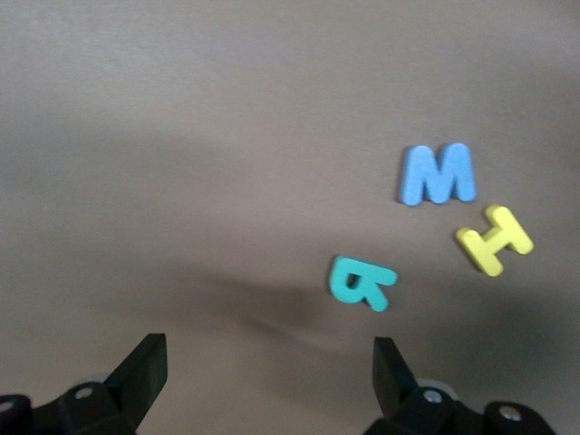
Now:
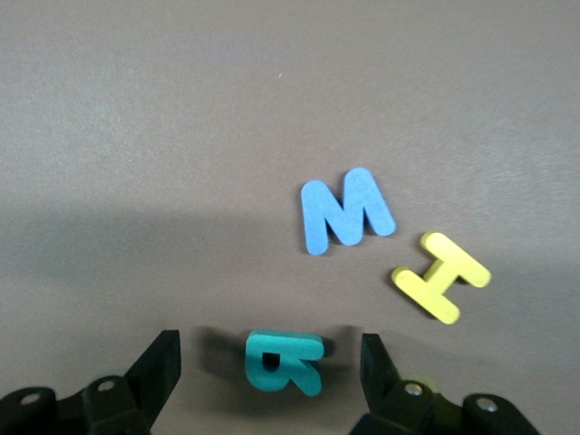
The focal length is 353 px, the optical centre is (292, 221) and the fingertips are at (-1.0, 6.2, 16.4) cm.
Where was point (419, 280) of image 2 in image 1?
[480, 240]
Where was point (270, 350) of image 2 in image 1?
[354, 272]
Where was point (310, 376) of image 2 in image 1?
[380, 297]
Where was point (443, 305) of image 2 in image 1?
[492, 262]
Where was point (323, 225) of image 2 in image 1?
[420, 183]
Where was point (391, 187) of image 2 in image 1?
[478, 163]
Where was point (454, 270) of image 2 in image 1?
[508, 237]
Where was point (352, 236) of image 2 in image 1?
[440, 196]
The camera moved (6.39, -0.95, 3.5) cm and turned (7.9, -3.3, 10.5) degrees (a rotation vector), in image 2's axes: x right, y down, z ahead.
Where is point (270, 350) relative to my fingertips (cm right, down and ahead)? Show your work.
In image 1: (354, 272)
Lens distortion: small
With the camera's turn undone = (354, 272) rotated by (-7.9, 3.3, -10.5) degrees = (390, 309)
Parallax in x = 390 - 270 = 120 px
Pixels from centre = 390 - 292 = 98 px
Depth = (focal length · move right - pixels from centre · move ahead) / parallax = (353 · 6.39 - 98 · 3.5) / 120 = (2255.67 - 343) / 120 = 1912.67 / 120 = 15.9 cm
Right of the camera = (x - centre x) · depth / focal length = (270 - 292) · 15.9 / 353 = -1.0 cm
Down from the camera = (y - centre y) · depth / focal length = (350 - 221) · 15.9 / 353 = 5.8 cm
From the fingertips = (right, down, depth) - fingertips = (-1.0, 5.8, 15.9) - (-1.0, 6.2, 16.4) = (0.0, -0.4, -0.5) cm
Between the fingers? yes
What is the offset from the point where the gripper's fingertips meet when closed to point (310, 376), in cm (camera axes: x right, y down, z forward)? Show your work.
In image 1: (380, 297)
Lens distortion: small
With the camera's turn undone = (380, 297) rotated by (-7.9, 3.3, -10.5) degrees = (423, 331)
Parallax in x = 423 - 310 = 113 px
Pixels from centre = 423 - 292 = 131 px
Depth = (focal length · move right - pixels from centre · move ahead) / parallax = (353 · 6.39 - 131 · 3.5) / 113 = (2255.67 - 458.5) / 113 = 1797.17 / 113 = 15.9 cm
Right of the camera = (x - centre x) · depth / focal length = (310 - 292) · 15.9 / 353 = 0.8 cm
Down from the camera = (y - centre y) · depth / focal length = (376 - 221) · 15.9 / 353 = 7.0 cm
From the fingertips = (right, down, depth) - fingertips = (0.8, 7.0, 15.9) - (-1.0, 6.2, 16.4) = (1.8, 0.8, -0.5) cm
Between the fingers? yes
